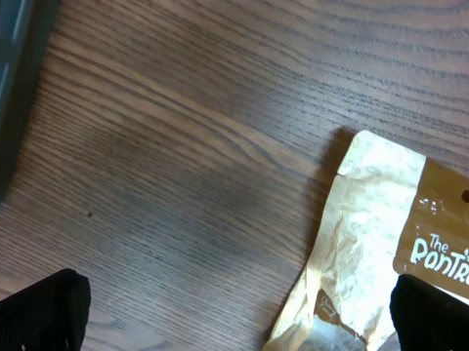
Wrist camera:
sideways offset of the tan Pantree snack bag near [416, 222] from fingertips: right 9.9 centimeters
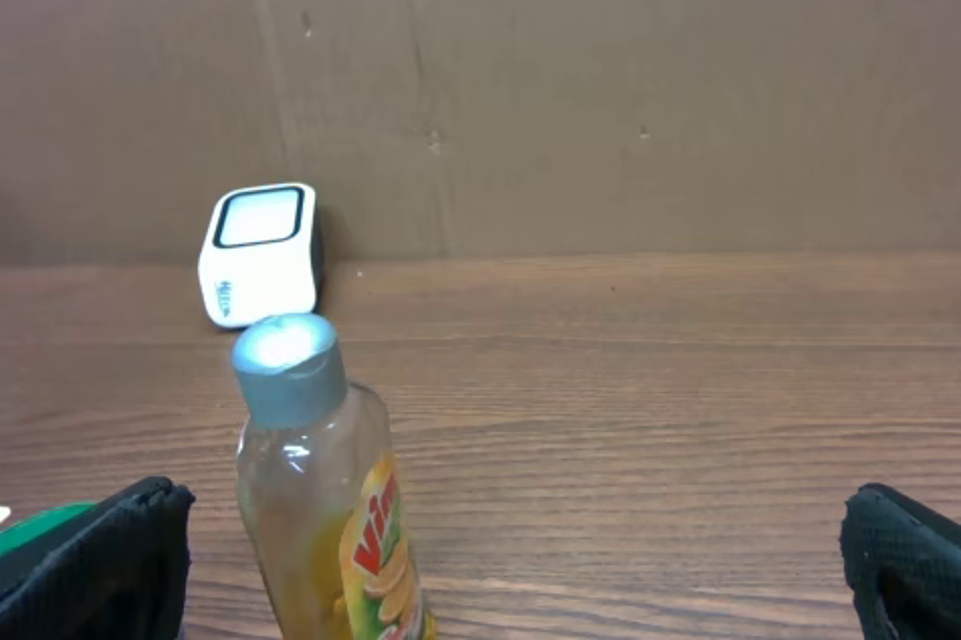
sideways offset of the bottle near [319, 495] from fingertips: left 6.6 centimeters
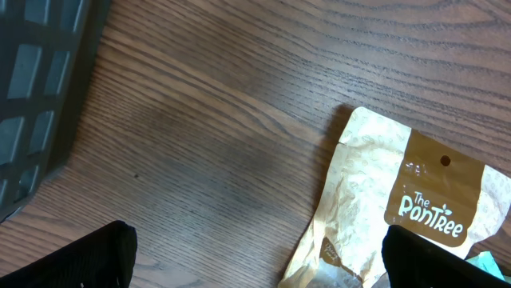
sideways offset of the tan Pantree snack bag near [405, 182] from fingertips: right 10.0 centimeters
